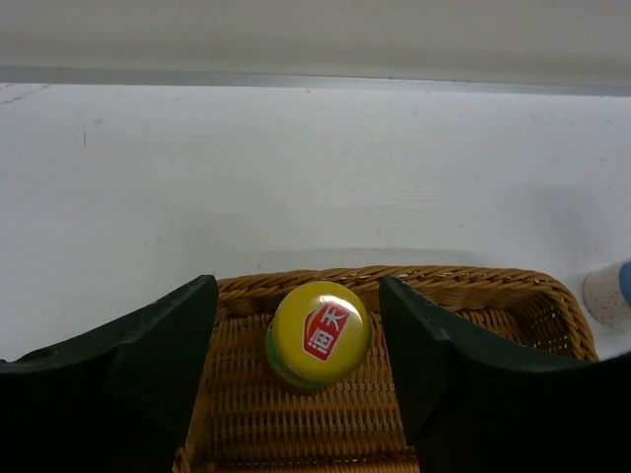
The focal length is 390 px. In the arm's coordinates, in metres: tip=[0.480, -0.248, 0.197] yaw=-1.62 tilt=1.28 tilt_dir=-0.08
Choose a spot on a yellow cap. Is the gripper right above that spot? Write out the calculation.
Yellow cap: pixel (320, 334)
Going straight down, the gripper lands at: (296, 284)
Error right in the image ≈ 0.008 m
Error up in the image ≈ -0.022 m
Image right, in the arm's axes = (cos(yaw), sin(yaw)) = (cos(-1.62), sin(-1.62)) = (-0.049, -0.999)
Image up, in the arm's axes = (-sin(yaw), cos(yaw)) = (0.999, -0.049)
Move = error right × image right + error up × image up = 0.008 × (-0.049, -0.999) + (-0.022) × (0.999, -0.049) = (-0.022, -0.007) m
Goal = tip + move = (0.480, -0.248) + (-0.022, -0.007) = (0.458, -0.255) m
Length of the move = √((-0.022)² + (-0.007)²) = 0.023 m
Lined up (within 0.02 m)? 0.023 ≥ 0.02, so no
